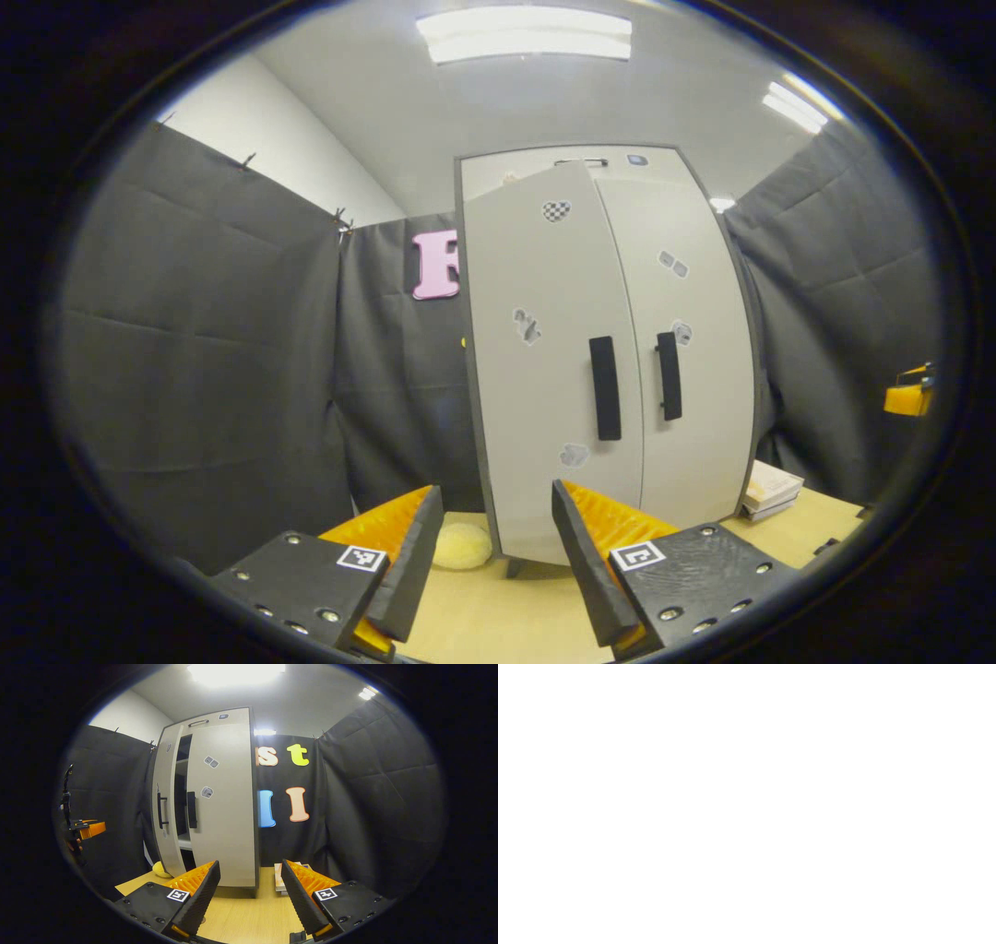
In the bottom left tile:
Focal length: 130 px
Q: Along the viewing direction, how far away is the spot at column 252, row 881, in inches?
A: around 19.0 in
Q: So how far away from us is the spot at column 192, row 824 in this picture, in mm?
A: around 449 mm
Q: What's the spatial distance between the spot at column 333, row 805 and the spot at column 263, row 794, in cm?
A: around 61.4 cm
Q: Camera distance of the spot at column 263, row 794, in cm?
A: around 92.3 cm
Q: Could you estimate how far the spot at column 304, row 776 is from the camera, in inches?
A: around 40.6 in
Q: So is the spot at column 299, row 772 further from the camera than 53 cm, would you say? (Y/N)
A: Y
